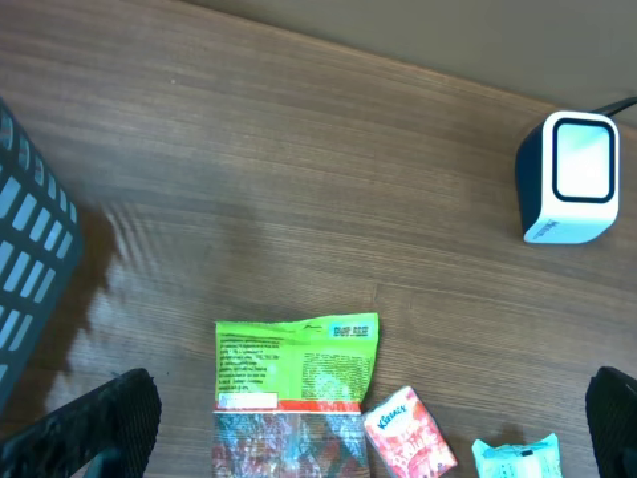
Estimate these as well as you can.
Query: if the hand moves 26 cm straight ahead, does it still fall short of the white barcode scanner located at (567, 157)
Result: yes
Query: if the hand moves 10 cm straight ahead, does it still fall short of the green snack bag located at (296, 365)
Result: yes
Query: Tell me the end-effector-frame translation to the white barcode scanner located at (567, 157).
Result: Move 19.4 cm right, 4.2 cm down and 35.1 cm forward.
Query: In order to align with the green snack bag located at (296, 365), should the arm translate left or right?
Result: Left.
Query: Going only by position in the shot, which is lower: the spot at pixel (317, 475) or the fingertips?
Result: In the shot, the spot at pixel (317, 475) appears lower than the fingertips.
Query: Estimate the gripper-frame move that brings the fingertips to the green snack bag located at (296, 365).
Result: In the gripper frame, the offset from the fingertips to the green snack bag located at (296, 365) is 6.4 cm left, 18.2 cm down and 20.8 cm forward.
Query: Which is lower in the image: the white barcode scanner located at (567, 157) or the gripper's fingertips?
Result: In the image, the gripper's fingertips appear lower than the white barcode scanner located at (567, 157).
